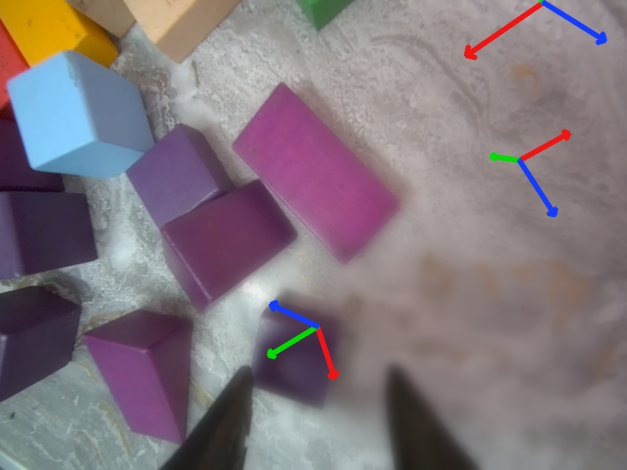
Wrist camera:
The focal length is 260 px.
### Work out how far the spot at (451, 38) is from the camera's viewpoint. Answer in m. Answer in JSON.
{"estimate_m": 0.095}

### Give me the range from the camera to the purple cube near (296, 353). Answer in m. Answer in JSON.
{"estimate_m": 0.101}

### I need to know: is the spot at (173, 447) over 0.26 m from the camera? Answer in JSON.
{"estimate": false}

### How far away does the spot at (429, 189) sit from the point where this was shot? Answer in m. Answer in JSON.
{"estimate_m": 0.101}

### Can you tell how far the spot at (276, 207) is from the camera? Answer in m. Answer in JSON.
{"estimate_m": 0.111}

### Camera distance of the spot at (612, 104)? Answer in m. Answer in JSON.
{"estimate_m": 0.089}

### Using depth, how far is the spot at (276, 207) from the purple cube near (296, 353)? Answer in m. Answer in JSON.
{"estimate_m": 0.054}

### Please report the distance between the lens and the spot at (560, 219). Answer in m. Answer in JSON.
{"estimate_m": 0.095}

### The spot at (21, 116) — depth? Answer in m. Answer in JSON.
{"estimate_m": 0.092}

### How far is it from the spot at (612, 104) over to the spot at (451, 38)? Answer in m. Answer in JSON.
{"estimate_m": 0.058}

